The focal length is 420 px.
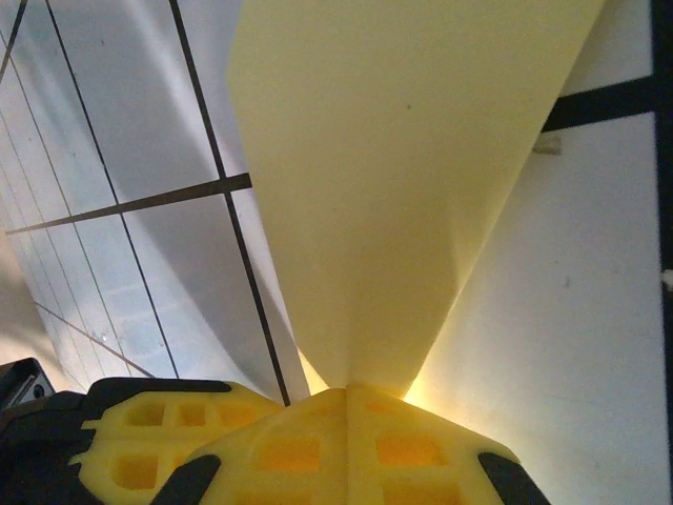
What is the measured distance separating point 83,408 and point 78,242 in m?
0.196

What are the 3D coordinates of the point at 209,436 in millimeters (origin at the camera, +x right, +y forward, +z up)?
(-33, 108, -47)

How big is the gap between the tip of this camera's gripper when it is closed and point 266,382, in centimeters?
5.4

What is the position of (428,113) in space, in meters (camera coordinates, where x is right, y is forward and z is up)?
(0.014, 0.062, 0.021)

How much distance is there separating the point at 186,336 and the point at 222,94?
0.114m

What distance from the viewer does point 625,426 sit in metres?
0.060

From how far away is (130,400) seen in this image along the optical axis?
117 millimetres

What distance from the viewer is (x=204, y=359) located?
0.174 m

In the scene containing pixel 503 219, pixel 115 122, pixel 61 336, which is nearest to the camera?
pixel 503 219

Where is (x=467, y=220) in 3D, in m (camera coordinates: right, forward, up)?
(0.021, 0.065, 0.006)

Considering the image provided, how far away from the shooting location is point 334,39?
0.225 ft

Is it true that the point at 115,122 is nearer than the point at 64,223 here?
Yes

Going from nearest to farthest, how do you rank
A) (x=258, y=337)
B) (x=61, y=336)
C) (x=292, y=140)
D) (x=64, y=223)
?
(x=292, y=140)
(x=258, y=337)
(x=64, y=223)
(x=61, y=336)

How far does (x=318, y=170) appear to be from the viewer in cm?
8.1

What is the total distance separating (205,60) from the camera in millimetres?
104

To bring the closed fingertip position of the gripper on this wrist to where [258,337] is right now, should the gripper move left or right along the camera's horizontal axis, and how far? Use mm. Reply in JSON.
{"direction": "left", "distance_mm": 27}

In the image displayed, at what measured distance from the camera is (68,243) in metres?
0.293

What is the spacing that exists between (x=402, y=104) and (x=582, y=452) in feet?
0.206

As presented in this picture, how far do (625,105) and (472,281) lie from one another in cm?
3.3

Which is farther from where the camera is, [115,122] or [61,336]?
[61,336]

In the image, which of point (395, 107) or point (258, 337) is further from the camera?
point (258, 337)

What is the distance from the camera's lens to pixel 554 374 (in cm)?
6.6

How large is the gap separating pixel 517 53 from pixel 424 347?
5.1cm

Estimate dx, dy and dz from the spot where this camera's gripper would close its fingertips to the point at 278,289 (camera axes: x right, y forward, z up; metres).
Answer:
(-0.018, 0.022, 0.025)

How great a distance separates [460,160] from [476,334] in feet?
0.102

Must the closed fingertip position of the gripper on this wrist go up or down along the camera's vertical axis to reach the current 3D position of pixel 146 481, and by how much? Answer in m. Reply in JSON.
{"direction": "down", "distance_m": 0.019}

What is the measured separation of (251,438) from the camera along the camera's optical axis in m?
0.069
